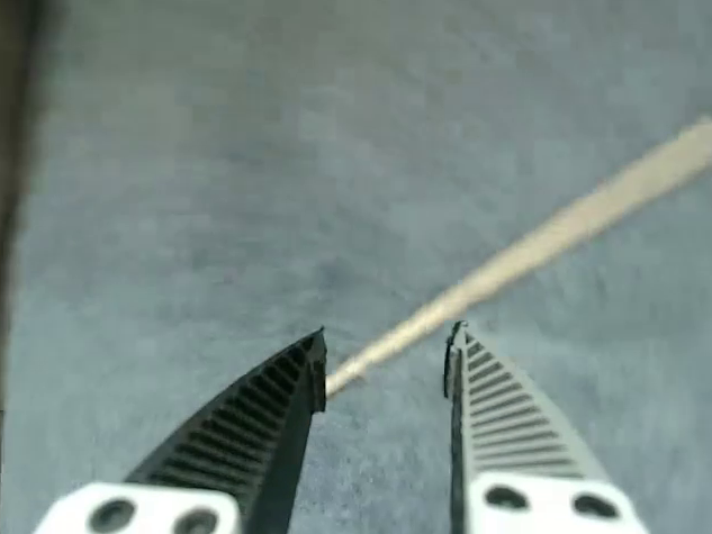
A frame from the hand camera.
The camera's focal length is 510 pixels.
- Report the depth value at the loose chopstick at pixel 534,250.
1. 299 millimeters
2. 187 millimeters
3. 116 millimeters
- 2.
- how far away is the spot at pixel 548,270 from the camera in this shot
1. 184 millimeters
2. 297 millimeters
3. 71 millimeters
4. 114 millimeters
- 1.
- Determine whether the spot at pixel 79,161 is positioned farther from the camera than the spot at pixel 460,134.
1. Yes
2. No
- 1.
- Can you tell how far the spot at pixel 427,403 is from the camera?
1. 101 millimeters
2. 279 millimeters
3. 142 millimeters
4. 199 millimeters
- 4.
